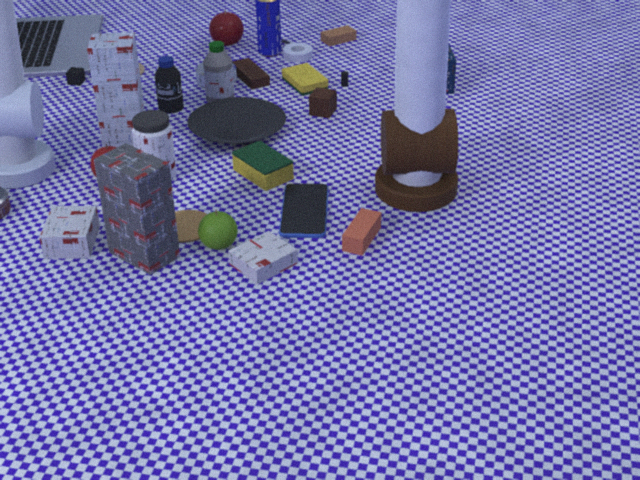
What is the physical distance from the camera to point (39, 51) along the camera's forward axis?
2.211m

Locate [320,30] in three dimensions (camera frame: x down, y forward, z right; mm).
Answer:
(-493, 2321, 1)

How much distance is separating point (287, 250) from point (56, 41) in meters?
1.024

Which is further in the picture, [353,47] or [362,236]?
[353,47]

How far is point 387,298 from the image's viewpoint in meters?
1.478

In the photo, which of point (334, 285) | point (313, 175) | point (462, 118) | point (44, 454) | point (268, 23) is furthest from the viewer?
point (268, 23)

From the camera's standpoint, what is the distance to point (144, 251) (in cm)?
151.2

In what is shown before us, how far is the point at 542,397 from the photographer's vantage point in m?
1.300

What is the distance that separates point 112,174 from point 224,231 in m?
0.198

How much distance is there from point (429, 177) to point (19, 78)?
72.3 centimetres

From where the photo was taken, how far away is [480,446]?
123.0cm

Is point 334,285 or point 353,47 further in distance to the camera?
point 353,47

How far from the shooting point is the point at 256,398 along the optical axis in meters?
1.306

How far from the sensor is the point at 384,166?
166.4 centimetres

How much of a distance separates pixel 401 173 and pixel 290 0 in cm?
97.8

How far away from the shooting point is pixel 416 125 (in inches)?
63.45

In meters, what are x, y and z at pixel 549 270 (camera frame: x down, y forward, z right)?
(0.047, 1.530, 0.356)
